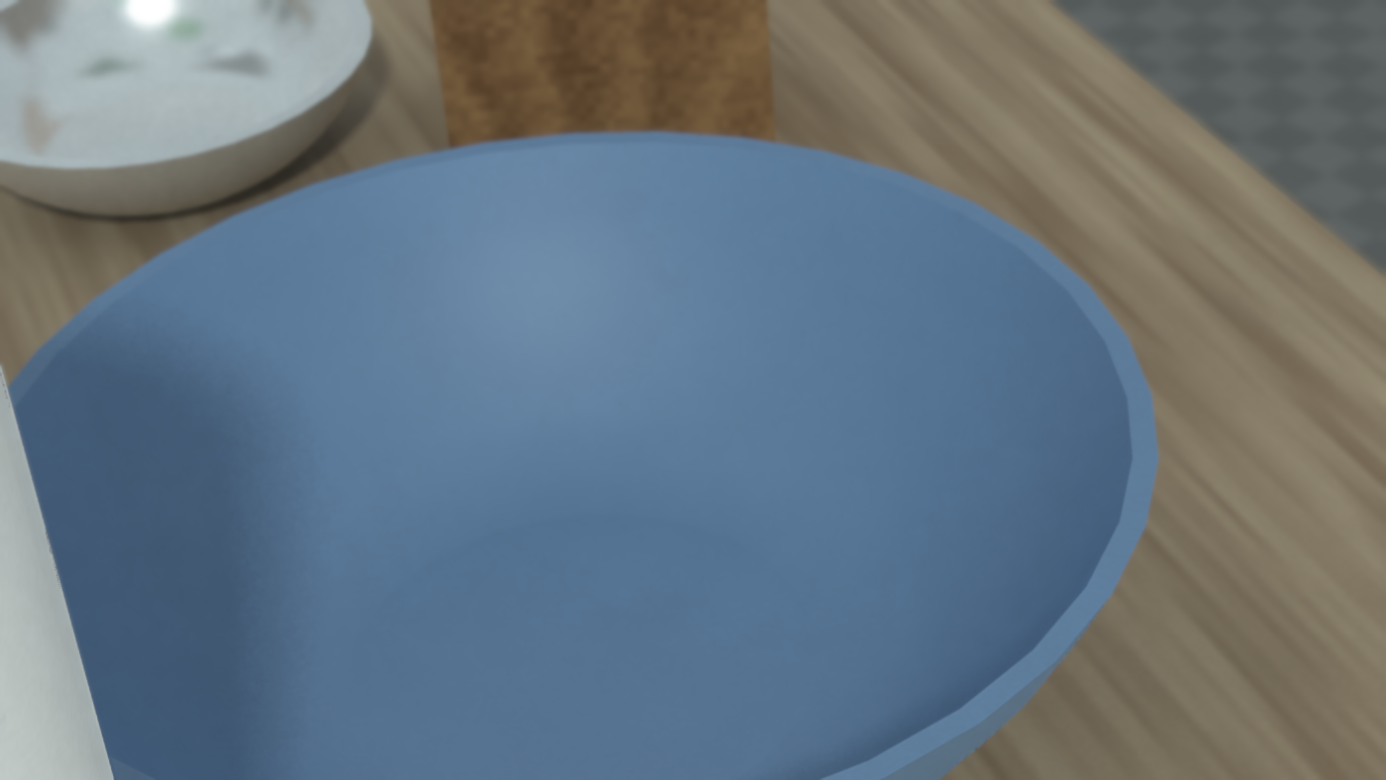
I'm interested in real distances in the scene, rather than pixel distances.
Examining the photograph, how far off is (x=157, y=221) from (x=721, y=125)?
0.323 feet

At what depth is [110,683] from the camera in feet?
1.044

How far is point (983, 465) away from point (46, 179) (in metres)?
0.171

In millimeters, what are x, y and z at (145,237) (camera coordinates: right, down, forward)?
(-93, -26, 445)

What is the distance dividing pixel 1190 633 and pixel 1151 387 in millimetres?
56

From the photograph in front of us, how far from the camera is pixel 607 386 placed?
14.86 inches

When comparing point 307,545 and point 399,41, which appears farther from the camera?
point 399,41

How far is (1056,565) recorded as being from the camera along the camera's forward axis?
1.040 feet

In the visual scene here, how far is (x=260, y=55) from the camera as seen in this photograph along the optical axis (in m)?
0.480

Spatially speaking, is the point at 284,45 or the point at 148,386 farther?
the point at 284,45

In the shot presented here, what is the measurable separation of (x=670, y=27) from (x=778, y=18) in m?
0.071

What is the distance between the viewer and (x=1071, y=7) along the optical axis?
1.838 metres

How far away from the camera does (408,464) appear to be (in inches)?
14.61

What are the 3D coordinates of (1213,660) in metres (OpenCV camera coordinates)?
(0.067, 0.035, 0.339)

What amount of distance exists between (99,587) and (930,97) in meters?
0.194

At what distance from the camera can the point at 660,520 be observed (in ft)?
1.198

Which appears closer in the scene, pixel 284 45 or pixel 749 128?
pixel 749 128

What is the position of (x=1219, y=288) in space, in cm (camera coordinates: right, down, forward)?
(8.2, -1.6, 40.9)

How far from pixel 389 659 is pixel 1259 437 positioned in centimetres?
12.9

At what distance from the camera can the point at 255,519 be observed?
0.357 meters

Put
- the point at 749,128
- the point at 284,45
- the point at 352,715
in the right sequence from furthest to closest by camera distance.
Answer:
the point at 284,45 > the point at 749,128 > the point at 352,715

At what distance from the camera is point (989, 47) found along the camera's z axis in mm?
479

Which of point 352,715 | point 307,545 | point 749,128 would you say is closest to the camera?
point 352,715
